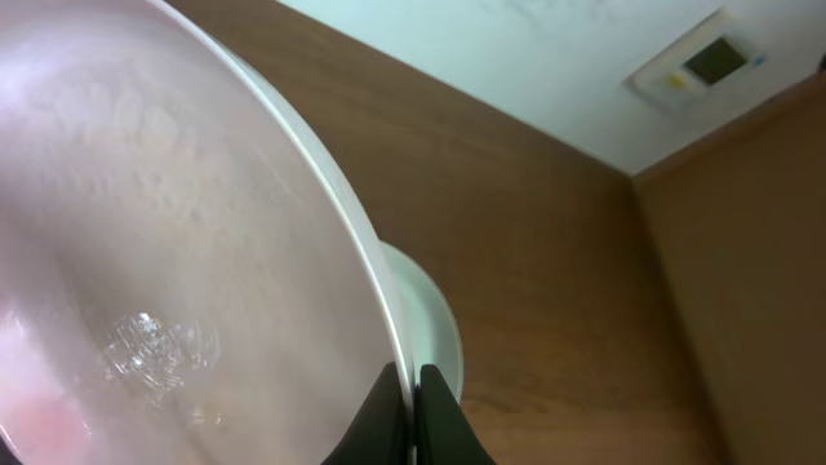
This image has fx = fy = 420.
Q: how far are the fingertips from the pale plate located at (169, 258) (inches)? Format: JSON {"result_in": 3.2}
